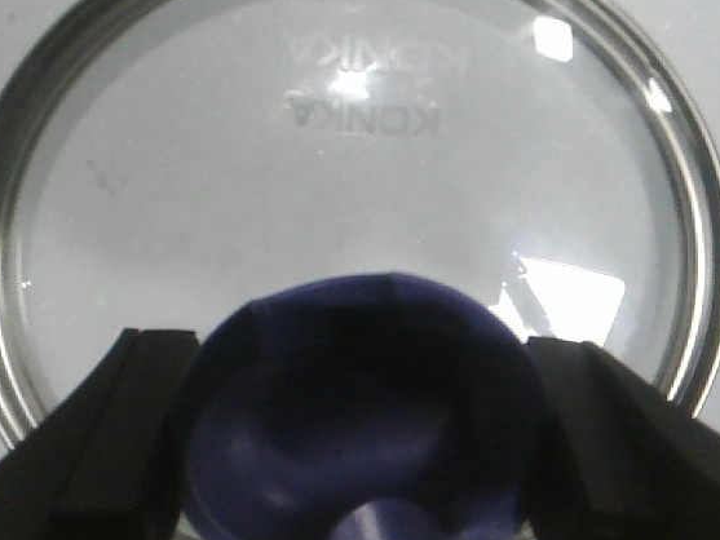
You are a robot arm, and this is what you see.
The distance between the lens and point 550,269 is 156 millimeters.
Between point 515,483 and point 151,257, the object deeper in the scene is point 151,257.
The distance between the lens and point 414,539 is 93 millimeters.
The camera sees point 295,51 at a depth of 137 millimeters.
Seen from the camera, point 393,49 lies at a depth of 138 millimeters.
Measured from the camera, point 221,20 is 135 millimeters away.
As the crow flies, point 515,483 to point 221,20 is 108 millimeters.
The distance from point 393,49 to point 414,539 is 98 millimeters.
